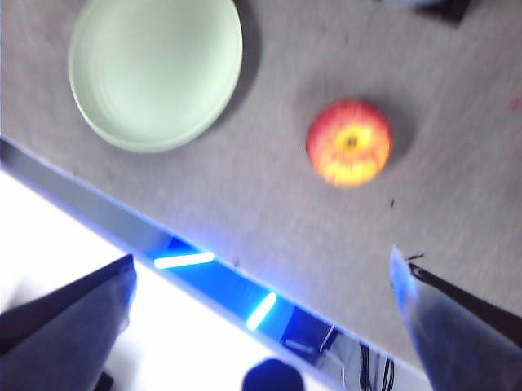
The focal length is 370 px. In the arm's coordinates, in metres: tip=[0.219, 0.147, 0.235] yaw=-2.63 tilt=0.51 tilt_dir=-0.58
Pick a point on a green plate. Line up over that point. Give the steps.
Green plate: at (155, 64)
Where the gripper would land: (323, 239)
Error right in the picture ≈ -0.181 m
Error up in the picture ≈ 0.185 m
Picture right, in the arm's axes = (cos(yaw), sin(yaw)) = (cos(-2.63), sin(-2.63)) = (-0.872, -0.490)
Picture up, in the arm's axes = (-sin(yaw), cos(yaw)) = (0.490, -0.872)
Move = error right × picture right + error up × picture up = -0.181 × (-0.872, -0.490) + 0.185 × (0.490, -0.872) = (0.248, -0.073) m
New position = tip + move = (0.219, 0.147) + (0.248, -0.073) = (0.467, 0.074) m
Distance to move = √(0.248² + (-0.073)²) = 0.259 m
Already lined up (within 0.02 m)? 0.259 ≥ 0.02, so no
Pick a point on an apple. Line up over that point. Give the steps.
Apple: at (348, 142)
Where the gripper would land: (323, 239)
Error right in the picture ≈ 0.025 m
Error up in the picture ≈ 0.079 m
Picture right, in the arm's axes = (cos(yaw), sin(yaw)) = (cos(-2.63), sin(-2.63)) = (-0.872, -0.490)
Picture up, in the arm's axes = (-sin(yaw), cos(yaw)) = (0.490, -0.872)
Move = error right × picture right + error up × picture up = 0.025 × (-0.872, -0.490) + 0.079 × (0.490, -0.872) = (0.017, -0.081) m
New position = tip + move = (0.219, 0.147) + (0.017, -0.081) = (0.236, 0.066) m
Distance to move = √(0.017² + (-0.081)²) = 0.083 m
Already lined up (within 0.02 m)? 0.083 ≥ 0.02, so no
